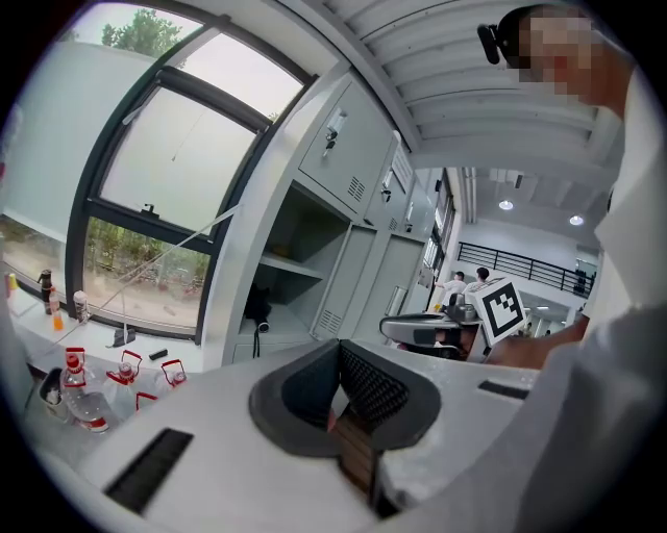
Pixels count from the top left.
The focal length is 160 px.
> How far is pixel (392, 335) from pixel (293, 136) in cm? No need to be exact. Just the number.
56
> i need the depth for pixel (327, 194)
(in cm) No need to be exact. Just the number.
43
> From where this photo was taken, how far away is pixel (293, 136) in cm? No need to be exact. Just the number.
39
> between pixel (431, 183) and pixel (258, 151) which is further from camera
pixel (431, 183)
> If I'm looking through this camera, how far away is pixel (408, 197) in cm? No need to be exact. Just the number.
74
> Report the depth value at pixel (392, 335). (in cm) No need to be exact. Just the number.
19
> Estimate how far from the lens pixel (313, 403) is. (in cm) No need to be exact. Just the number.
7
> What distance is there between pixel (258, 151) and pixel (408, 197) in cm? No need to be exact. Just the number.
92
